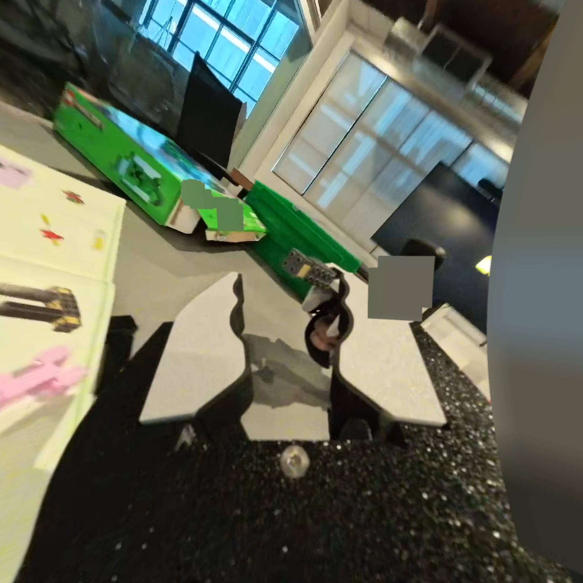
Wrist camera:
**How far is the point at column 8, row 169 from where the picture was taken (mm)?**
Around 259 millimetres.

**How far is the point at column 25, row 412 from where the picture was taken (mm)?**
Around 130 millimetres.

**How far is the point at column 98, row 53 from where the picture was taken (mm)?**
Around 2592 millimetres.

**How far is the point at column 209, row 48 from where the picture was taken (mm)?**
Around 4122 millimetres.

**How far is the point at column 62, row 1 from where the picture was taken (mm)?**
Around 2401 millimetres.

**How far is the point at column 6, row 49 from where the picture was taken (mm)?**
Around 1823 millimetres.

